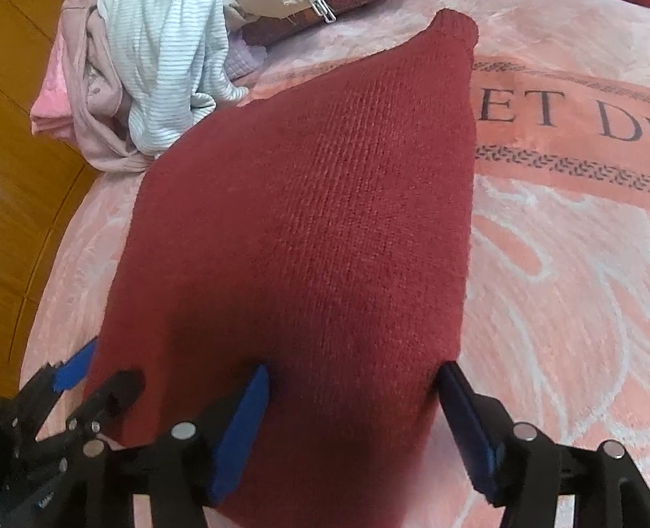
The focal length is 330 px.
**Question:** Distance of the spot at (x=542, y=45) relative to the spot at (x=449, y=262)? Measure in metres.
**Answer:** 0.265 m

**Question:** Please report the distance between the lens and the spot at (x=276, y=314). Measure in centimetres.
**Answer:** 12.0 cm

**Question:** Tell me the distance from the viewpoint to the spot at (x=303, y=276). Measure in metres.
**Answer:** 0.118 m

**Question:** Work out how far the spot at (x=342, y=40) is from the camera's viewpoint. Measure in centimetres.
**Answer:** 33.4 cm

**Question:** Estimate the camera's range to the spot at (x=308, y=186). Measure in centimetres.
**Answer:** 12.9 cm

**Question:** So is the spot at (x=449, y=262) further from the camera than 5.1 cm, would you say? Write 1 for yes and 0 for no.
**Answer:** 1

